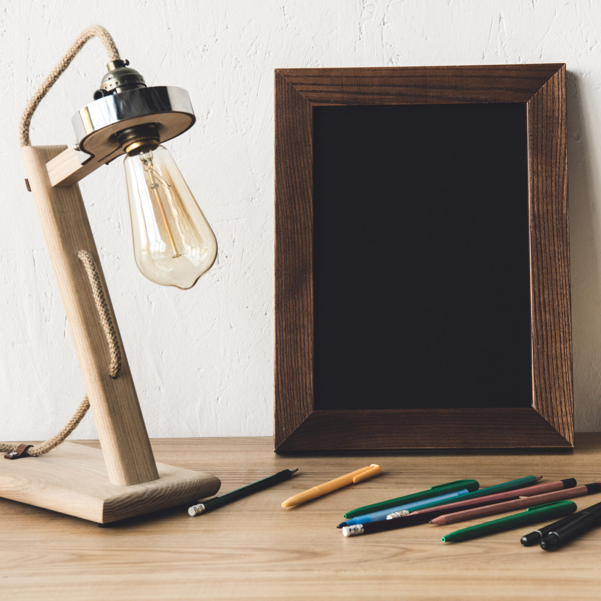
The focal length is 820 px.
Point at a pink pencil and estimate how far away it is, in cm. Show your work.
Pixel: (490, 499)
Edge pixels: (388, 517), (575, 481)
Apparent size = sqrt((575 - 388)**2 + (517 - 481)**2) = 190 px
Physical size ~ 14.1 cm
Distance = focal length * physical size / apparent size = 820 * 14.1 / 190 = 60.9 cm
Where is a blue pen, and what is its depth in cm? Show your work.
Pixel: (400, 508)
Edge pixels: (337, 525), (468, 491)
Apparent size = sqrt((468 - 337)**2 + (525 - 491)**2) = 135 px
Physical size ~ 9.5 cm
Distance = focal length * physical size / apparent size = 820 * 9.5 / 135 = 57.7 cm
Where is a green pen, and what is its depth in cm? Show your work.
Pixel: (417, 496)
Edge pixels: (344, 516), (477, 481)
Apparent size = sqrt((477 - 344)**2 + (516 - 481)**2) = 138 px
Physical size ~ 10.5 cm
Distance = focal length * physical size / apparent size = 820 * 10.5 / 138 = 62.4 cm
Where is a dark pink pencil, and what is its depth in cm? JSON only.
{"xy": [517, 504], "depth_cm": 59.6}
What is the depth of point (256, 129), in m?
0.781
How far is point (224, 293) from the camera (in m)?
0.795
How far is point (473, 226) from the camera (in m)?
0.758
